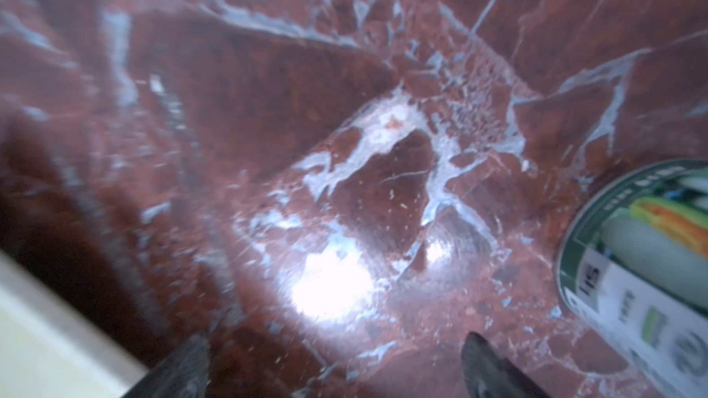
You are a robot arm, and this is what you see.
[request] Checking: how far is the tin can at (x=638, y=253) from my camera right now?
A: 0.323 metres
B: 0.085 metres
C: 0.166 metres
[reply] B
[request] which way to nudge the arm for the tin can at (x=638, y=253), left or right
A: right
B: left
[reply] A
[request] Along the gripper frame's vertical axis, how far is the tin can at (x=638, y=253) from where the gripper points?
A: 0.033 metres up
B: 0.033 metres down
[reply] A
